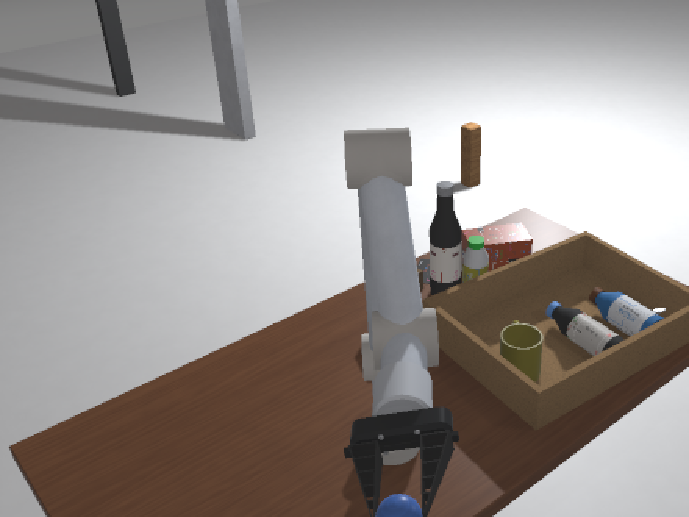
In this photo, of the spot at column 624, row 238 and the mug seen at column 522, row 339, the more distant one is the spot at column 624, row 238.
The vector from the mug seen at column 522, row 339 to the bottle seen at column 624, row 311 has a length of 0.20 m.
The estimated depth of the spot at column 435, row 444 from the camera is 0.72 m.
